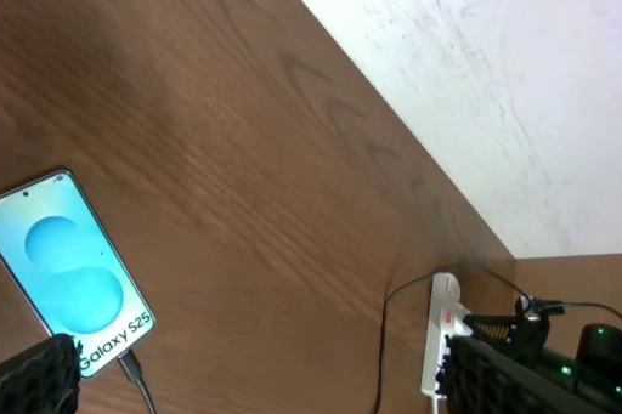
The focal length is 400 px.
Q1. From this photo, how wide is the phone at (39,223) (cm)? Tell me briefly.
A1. Close to 6.7 cm.

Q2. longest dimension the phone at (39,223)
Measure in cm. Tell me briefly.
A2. Roughly 14.3 cm at its longest.

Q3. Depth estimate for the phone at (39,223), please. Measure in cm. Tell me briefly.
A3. It's 27.5 cm away.

